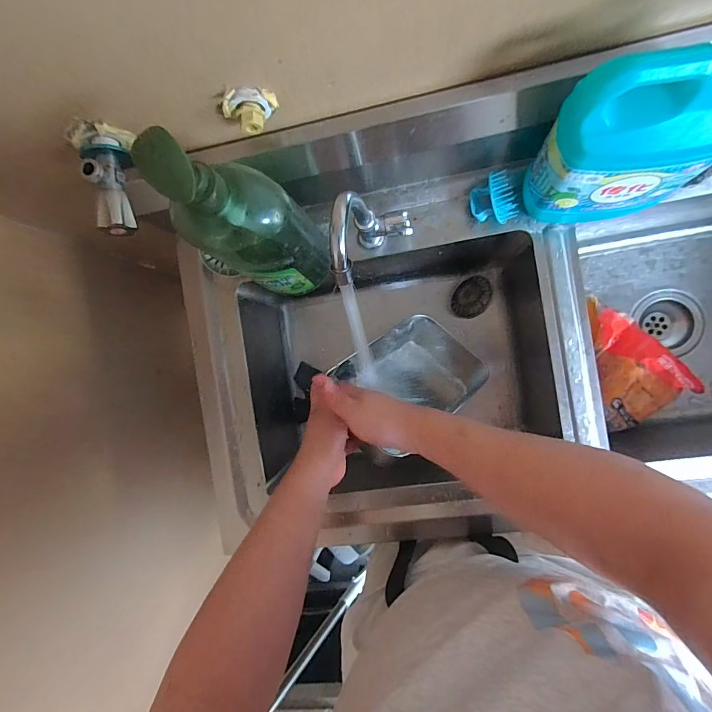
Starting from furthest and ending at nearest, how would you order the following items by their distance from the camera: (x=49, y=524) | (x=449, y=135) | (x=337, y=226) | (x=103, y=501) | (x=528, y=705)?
(x=103, y=501) → (x=49, y=524) → (x=449, y=135) → (x=337, y=226) → (x=528, y=705)

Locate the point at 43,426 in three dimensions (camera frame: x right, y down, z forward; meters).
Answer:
(-0.485, 0.110, 0.610)

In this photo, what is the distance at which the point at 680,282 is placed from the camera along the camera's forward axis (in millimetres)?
672

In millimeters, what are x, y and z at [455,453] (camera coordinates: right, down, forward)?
(95, 93, 376)

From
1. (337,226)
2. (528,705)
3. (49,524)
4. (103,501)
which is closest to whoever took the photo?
(528,705)

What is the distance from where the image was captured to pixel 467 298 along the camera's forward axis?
691 millimetres

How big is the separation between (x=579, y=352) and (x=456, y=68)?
347 mm

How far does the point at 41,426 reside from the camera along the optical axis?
60.5cm

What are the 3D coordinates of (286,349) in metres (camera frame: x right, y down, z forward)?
(-0.131, -0.012, 0.738)

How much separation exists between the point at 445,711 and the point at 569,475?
179 mm

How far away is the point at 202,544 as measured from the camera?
0.79m

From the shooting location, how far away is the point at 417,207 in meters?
0.52

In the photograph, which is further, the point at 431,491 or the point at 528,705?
the point at 431,491

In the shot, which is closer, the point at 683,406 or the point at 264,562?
the point at 264,562

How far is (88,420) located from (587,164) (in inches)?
31.30

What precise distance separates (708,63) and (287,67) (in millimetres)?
330

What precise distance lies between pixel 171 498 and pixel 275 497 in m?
0.47

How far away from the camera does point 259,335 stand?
0.68 meters

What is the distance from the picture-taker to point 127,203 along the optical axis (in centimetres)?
38.2

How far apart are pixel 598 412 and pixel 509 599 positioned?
0.29m

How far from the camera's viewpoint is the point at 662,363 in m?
0.59

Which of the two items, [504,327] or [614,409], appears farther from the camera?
[504,327]

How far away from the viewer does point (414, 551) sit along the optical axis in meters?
0.51
